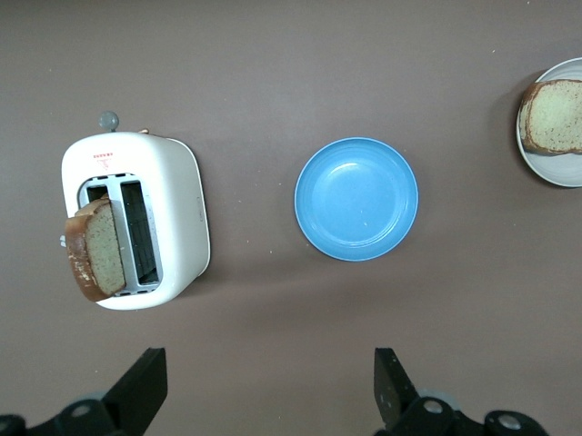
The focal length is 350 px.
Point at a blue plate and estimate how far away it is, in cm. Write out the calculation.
Position in the image: (356, 190)
Opposite edges: (312, 243), (400, 155)
Size in the image = sqrt((400 - 312)^2 + (243 - 155)^2) = 124 px
Actual size: about 19.9 cm
Distance from the camera = focal length * actual size / size in the image = 350 * 19.9 / 124 = 56.2 cm
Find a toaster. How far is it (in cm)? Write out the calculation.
Position in the image: (148, 173)
Opposite edges: (123, 132), (152, 306)
Size in the image = sqrt((152 - 123)^2 + (306 - 132)^2) = 176 px
Actual size: about 21.8 cm
Distance from the camera = focal length * actual size / size in the image = 350 * 21.8 / 176 = 43.4 cm
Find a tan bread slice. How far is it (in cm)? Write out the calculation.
Position in the image: (89, 232)
Opposite edges: (85, 206), (102, 299)
Size in the image = sqrt((102 - 85)^2 + (299 - 206)^2) = 95 px
Actual size: about 10.5 cm
Distance from the camera = focal length * actual size / size in the image = 350 * 10.5 / 95 = 38.7 cm
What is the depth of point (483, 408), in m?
0.64
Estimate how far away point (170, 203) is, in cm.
43.4
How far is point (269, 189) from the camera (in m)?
0.58
